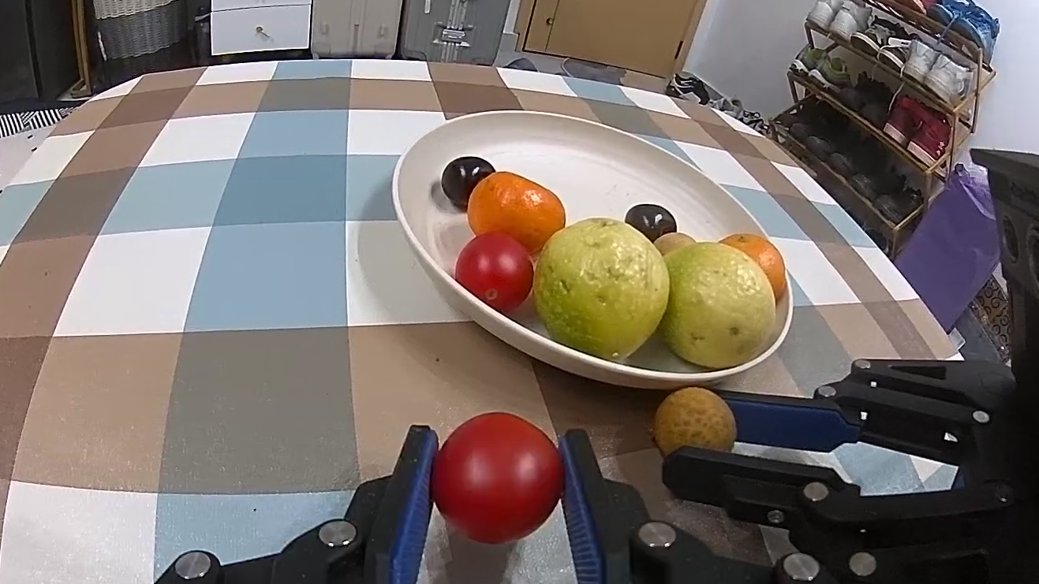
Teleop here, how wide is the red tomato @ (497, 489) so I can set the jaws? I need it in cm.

3.0 centimetres

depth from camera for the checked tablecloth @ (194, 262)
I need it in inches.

7.0 inches

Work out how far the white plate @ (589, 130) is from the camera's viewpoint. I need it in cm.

28.2 centimetres

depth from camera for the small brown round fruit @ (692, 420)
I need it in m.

0.143 metres

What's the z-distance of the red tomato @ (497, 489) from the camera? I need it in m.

0.102 metres

